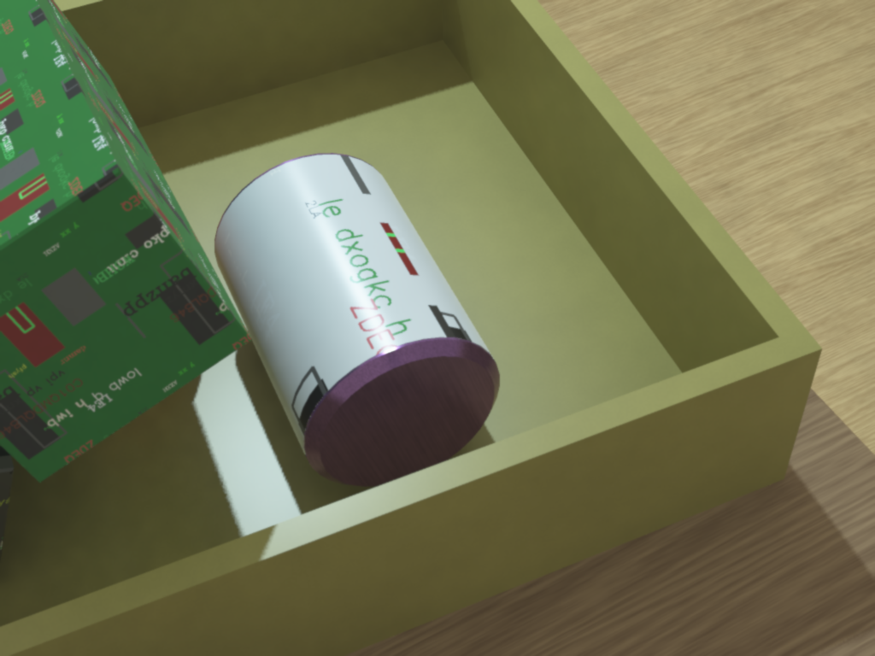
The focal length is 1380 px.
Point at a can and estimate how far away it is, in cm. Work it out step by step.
Location: (354, 321)
Edge pixels: (260, 359), (443, 275)
Apparent size = √((443 - 260)² + (359 - 275)²) = 201 px
Actual size ≈ 7.2 cm
Distance = focal length · actual size / apparent size = 1380 · 7.2 / 201 = 49.4 cm
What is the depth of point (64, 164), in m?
0.376
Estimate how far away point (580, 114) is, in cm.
55.1
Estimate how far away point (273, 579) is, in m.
0.415
